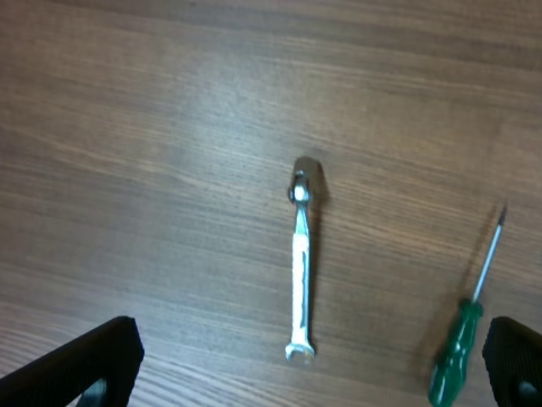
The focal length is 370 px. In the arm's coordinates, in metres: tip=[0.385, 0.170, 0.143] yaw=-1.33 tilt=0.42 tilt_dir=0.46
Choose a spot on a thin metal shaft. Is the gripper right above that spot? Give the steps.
Thin metal shaft: at (501, 219)
Spot straight below the gripper: (337, 244)
Gap right in the image ≈ 0.107 m
Gap up in the image ≈ 0.018 m
Image right, in the arm's axes = (cos(yaw), sin(yaw)) = (cos(-1.33), sin(-1.33)) = (0.238, -0.971)
Image up, in the arm's axes = (-sin(yaw), cos(yaw)) = (0.971, 0.238)
Move = gap right * image right + gap up * image up = 0.107 * (0.238, -0.971) + 0.018 * (0.971, 0.238) = (0.043, -0.100) m
New position = tip + move = (0.385, 0.170) + (0.043, -0.100) = (0.428, 0.070) m
Length of the move = sqrt(0.043^2 + (-0.100)^2) = 0.109 m
Lined up (within 0.02 m)? 0.109 >= 0.02, so no
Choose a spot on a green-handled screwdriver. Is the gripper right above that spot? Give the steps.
Green-handled screwdriver: at (448, 371)
Spot straight below the gripper: (337, 244)
Gap right in the image ≈ 0.073 m
Gap up in the image ≈ -0.078 m
Image right, in the arm's axes = (cos(yaw), sin(yaw)) = (cos(-1.33), sin(-1.33)) = (0.238, -0.971)
Image up, in the arm's axes = (-sin(yaw), cos(yaw)) = (0.971, 0.238)
Move = gap right * image right + gap up * image up = 0.073 * (0.238, -0.971) + (-0.078) * (0.971, 0.238) = (-0.058, -0.089) m
New position = tip + move = (0.385, 0.170) + (-0.058, -0.089) = (0.327, 0.081) m
Length of the move = sqrt((-0.058)^2 + (-0.089)^2) = 0.106 m
Lined up (within 0.02 m)? 0.106 >= 0.02, so no
